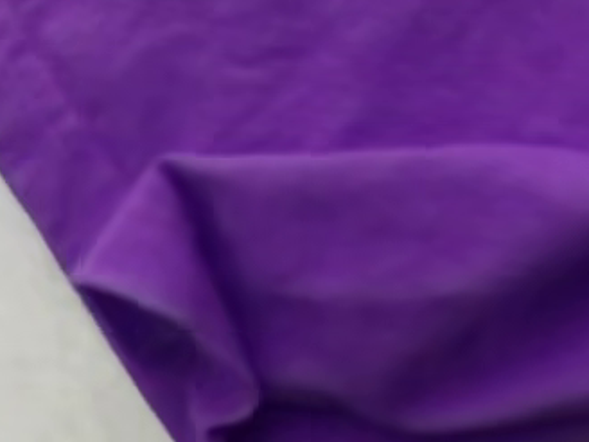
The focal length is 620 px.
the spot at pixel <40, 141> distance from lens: 122 millimetres
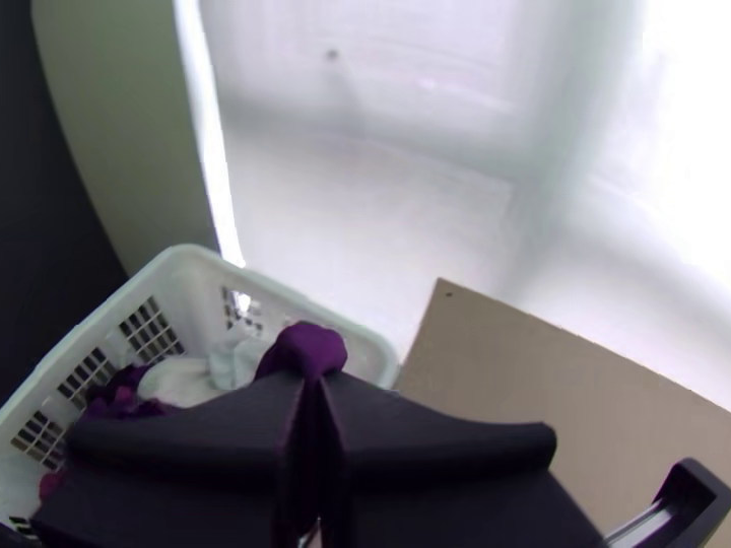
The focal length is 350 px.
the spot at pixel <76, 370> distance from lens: 376 millimetres
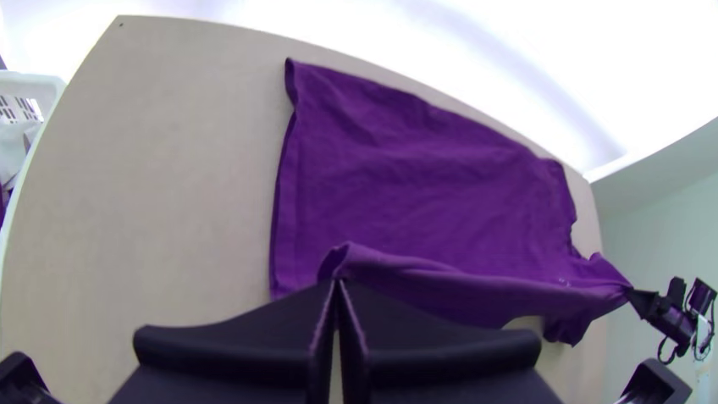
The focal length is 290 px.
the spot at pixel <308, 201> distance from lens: 288 millimetres
